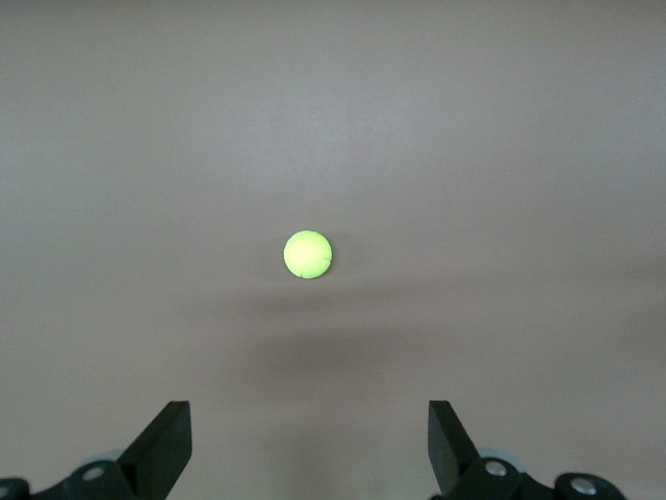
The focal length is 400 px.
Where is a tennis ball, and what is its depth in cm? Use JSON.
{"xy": [309, 254], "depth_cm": 54.6}
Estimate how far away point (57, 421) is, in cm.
63.7
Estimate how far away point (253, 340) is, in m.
0.61
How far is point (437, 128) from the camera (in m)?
0.57
